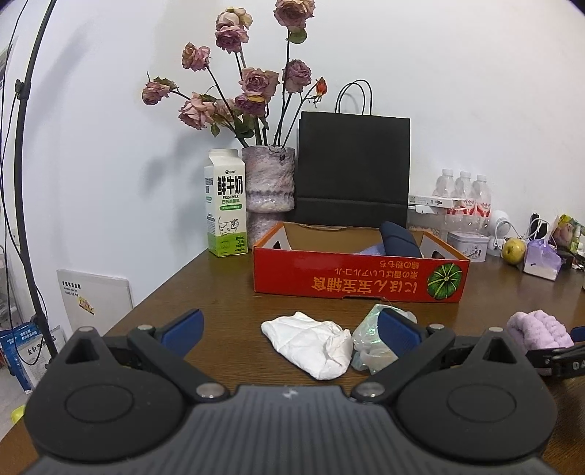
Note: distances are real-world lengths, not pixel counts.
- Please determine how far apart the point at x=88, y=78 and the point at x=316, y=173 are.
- 90.7cm
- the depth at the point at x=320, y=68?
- 62.3cm
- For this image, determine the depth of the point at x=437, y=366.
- 7.4cm
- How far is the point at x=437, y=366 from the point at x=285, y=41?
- 80.9cm
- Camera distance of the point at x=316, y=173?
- 58.9cm
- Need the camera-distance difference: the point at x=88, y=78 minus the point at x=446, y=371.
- 58.2cm
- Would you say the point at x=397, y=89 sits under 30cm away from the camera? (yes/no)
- no
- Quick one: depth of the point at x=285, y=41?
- 60.7cm
